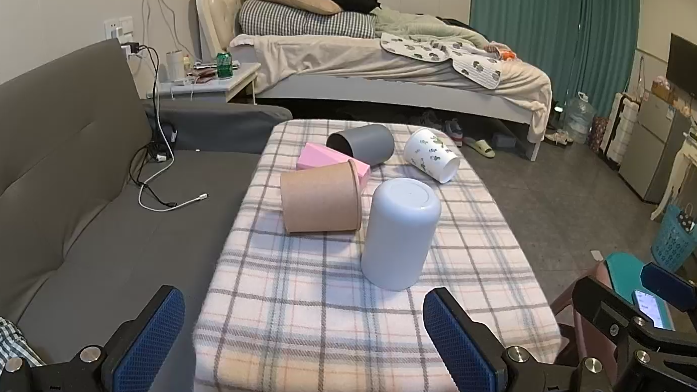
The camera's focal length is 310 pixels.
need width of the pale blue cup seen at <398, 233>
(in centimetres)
It measures about 6.5 centimeters.

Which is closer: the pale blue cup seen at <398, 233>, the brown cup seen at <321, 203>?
Going with the pale blue cup.

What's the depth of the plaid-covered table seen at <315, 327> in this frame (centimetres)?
About 28.0 centimeters from the camera.

